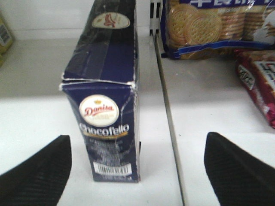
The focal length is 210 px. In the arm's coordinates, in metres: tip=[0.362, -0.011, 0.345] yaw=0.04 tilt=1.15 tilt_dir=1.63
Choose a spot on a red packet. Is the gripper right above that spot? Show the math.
Red packet: at (258, 86)
Going straight down, the gripper lands at: (139, 205)
Gap right in the picture ≈ 0.136 m
Gap up in the picture ≈ 0.118 m
Picture right, in the arm's axes = (cos(yaw), sin(yaw)) = (cos(0.04), sin(0.04)) = (0.999, 0.040)
Picture up, in the arm's axes = (-sin(yaw), cos(yaw)) = (-0.040, 0.999)
Move = gap right * picture right + gap up * picture up = 0.136 * (0.999, 0.040) + 0.118 * (-0.040, 0.999) = (0.131, 0.123) m
New position = tip + move = (0.362, -0.011) + (0.131, 0.123) = (0.493, 0.112) m
Length of the move = sqrt(0.131^2 + 0.123^2) = 0.180 m
Lined up (within 0.02 m)? 0.180 >= 0.02, so no
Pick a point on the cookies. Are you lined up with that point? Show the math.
Cookies: at (108, 129)
Going straight down, the gripper lands at: (139, 205)
Gap right in the picture ≈ -0.020 m
Gap up in the picture ≈ 0.022 m
Picture right, in the arm's axes = (cos(yaw), sin(yaw)) = (cos(0.04), sin(0.04)) = (0.999, 0.040)
Picture up, in the arm's axes = (-sin(yaw), cos(yaw)) = (-0.040, 0.999)
Move = gap right * picture right + gap up * picture up = -0.020 * (0.999, 0.040) + 0.022 * (-0.040, 0.999) = (-0.021, 0.021) m
New position = tip + move = (0.362, -0.011) + (-0.021, 0.021) = (0.341, 0.010) m
Length of the move = sqrt((-0.021)^2 + 0.021^2) = 0.030 m
Lined up (within 0.02 m)? 0.030 >= 0.02, so no
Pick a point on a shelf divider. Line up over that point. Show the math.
Shelf divider: at (169, 116)
Going straight down, the gripper lands at: (139, 205)
Gap right in the picture ≈ 0.037 m
Gap up in the picture ≈ 0.104 m
Picture right, in the arm's axes = (cos(yaw), sin(yaw)) = (cos(0.04), sin(0.04)) = (0.999, 0.040)
Picture up, in the arm's axes = (-sin(yaw), cos(yaw)) = (-0.040, 0.999)
Move = gap right * picture right + gap up * picture up = 0.037 * (0.999, 0.040) + 0.104 * (-0.040, 0.999) = (0.033, 0.105) m
New position = tip + move = (0.362, -0.011) + (0.033, 0.105) = (0.395, 0.094) m
Length of the move = sqrt(0.033^2 + 0.105^2) = 0.110 m
Already lined up (within 0.02 m)? 0.110 >= 0.02, so no
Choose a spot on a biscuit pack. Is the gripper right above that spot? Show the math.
Biscuit pack: at (206, 25)
Going straight down, the gripper lands at: (139, 205)
Gap right in the picture ≈ 0.097 m
Gap up in the picture ≈ 0.222 m
Picture right, in the arm's axes = (cos(yaw), sin(yaw)) = (cos(0.04), sin(0.04)) = (0.999, 0.040)
Picture up, in the arm's axes = (-sin(yaw), cos(yaw)) = (-0.040, 0.999)
Move = gap right * picture right + gap up * picture up = 0.097 * (0.999, 0.040) + 0.222 * (-0.040, 0.999) = (0.088, 0.226) m
New position = tip + move = (0.362, -0.011) + (0.088, 0.226) = (0.450, 0.215) m
Length of the move = sqrt(0.088^2 + 0.226^2) = 0.243 m
Lined up (within 0.02 m)? 0.243 >= 0.02, so no
